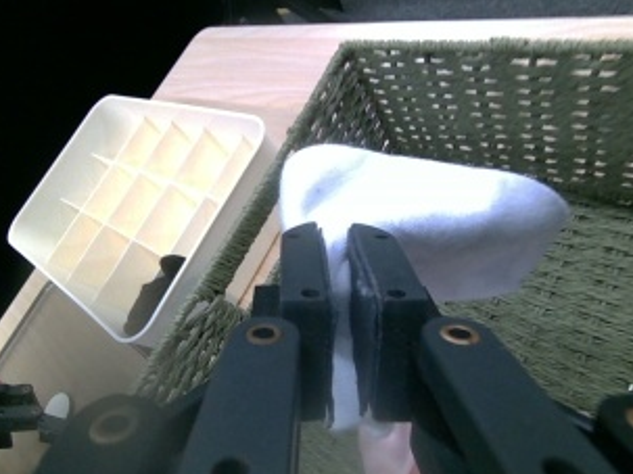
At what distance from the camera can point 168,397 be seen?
24.6cm

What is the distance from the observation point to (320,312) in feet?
0.26

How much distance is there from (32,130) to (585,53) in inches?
53.46

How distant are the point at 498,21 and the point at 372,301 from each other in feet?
1.28

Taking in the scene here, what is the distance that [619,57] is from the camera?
196mm

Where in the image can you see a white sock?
[435,224]

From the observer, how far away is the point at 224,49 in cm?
58.3

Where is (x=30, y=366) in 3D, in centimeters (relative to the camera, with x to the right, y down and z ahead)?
(-30.9, 14.0, 47.2)

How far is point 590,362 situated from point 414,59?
0.19m

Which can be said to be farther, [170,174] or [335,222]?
[170,174]

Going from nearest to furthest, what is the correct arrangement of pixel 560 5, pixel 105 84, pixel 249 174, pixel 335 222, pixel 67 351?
1. pixel 335 222
2. pixel 249 174
3. pixel 67 351
4. pixel 560 5
5. pixel 105 84

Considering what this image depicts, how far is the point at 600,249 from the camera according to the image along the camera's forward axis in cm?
26.5

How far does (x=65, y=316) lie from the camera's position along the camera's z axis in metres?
0.48

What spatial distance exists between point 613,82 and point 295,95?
0.32 meters

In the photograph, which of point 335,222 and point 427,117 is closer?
point 335,222

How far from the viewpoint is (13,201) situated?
47.49 inches

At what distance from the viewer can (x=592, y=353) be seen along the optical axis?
0.24 m

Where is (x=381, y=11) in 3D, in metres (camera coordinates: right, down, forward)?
(0.211, -0.744, 1.495)
